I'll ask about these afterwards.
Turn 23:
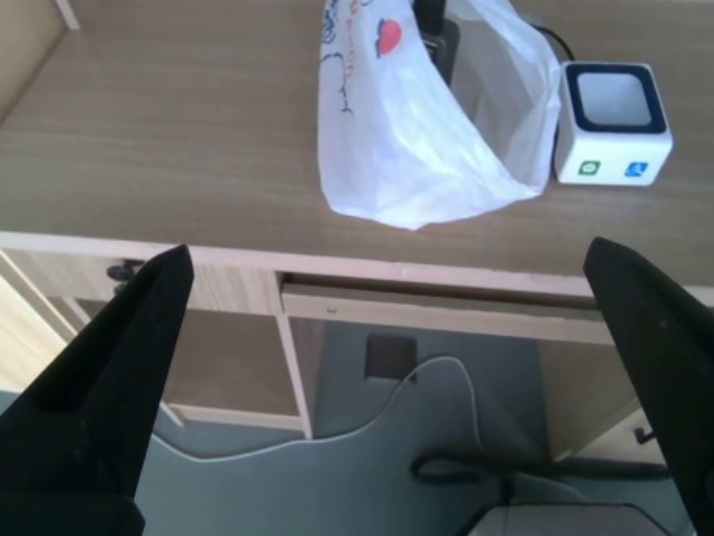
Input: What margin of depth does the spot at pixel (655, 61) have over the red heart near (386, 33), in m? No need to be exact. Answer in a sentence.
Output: The depth gap between the red heart near (386, 33) and the farther spot at pixel (655, 61) is 0.26m.
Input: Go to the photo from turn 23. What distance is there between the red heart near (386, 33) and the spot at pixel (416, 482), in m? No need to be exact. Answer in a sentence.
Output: The red heart near (386, 33) and the spot at pixel (416, 482) sit about 0.86m from each other.
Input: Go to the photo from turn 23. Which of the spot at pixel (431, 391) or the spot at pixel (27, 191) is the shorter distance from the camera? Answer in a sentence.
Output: Of the spot at pixel (431, 391) and the spot at pixel (27, 191), the one in front from the camera's view is the spot at pixel (27, 191).
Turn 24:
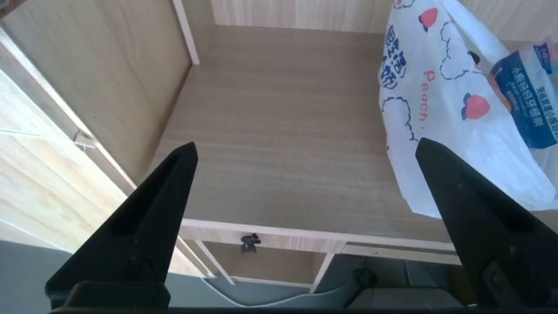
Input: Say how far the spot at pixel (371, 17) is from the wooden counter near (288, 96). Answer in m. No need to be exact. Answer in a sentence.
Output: The wooden counter near (288, 96) lies at a distance from the spot at pixel (371, 17) of about 0.28m.
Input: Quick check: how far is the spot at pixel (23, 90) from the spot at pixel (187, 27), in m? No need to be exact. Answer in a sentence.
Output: The spot at pixel (23, 90) and the spot at pixel (187, 27) are 0.30m apart.
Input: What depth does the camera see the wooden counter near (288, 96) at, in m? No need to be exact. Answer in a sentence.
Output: The wooden counter near (288, 96) lies at roughly 0.52m from the camera.
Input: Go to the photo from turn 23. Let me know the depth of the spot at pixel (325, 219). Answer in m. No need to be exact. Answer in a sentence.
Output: The distance from the camera to the spot at pixel (325, 219) is 0.48m.
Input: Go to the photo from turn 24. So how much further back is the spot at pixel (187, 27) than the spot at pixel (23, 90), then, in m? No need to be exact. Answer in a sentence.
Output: Measured from the camera, the spot at pixel (187, 27) sits behind the spot at pixel (23, 90) by 0.24m.
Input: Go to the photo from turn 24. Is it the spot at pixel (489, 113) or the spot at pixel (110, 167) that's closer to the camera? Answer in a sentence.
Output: Out of the spot at pixel (489, 113) and the spot at pixel (110, 167), closest to the camera is the spot at pixel (489, 113).
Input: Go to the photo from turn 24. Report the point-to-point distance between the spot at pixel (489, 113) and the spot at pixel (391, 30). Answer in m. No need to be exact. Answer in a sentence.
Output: Measured in 3D, the distance from the spot at pixel (489, 113) to the spot at pixel (391, 30) is 0.20m.
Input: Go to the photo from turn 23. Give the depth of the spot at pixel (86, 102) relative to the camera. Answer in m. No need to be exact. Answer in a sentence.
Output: From the lens, the spot at pixel (86, 102) is about 0.56m away.
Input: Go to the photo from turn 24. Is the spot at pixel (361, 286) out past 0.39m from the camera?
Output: yes
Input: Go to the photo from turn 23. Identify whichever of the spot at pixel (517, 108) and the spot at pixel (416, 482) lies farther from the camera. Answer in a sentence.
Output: Checking the spot at pixel (517, 108) against the spot at pixel (416, 482), the farther from the camera turns out to be the spot at pixel (416, 482).
